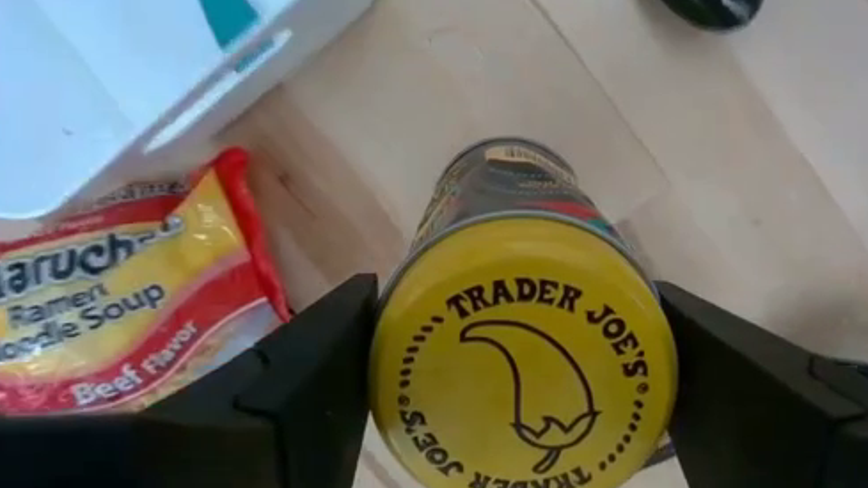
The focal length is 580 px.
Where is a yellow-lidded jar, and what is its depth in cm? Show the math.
Location: (517, 366)
Opposite edges: (378, 429), (632, 257)
Apparent size = sqrt((632 - 378)^2 + (429 - 257)^2) = 307 px
Physical size ≈ 4.6 cm
Depth = focal length * physical size / apparent size = 580 * 4.6 / 307 = 8.7 cm
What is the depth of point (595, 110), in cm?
21.3
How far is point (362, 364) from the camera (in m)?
0.09
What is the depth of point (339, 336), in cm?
7.9
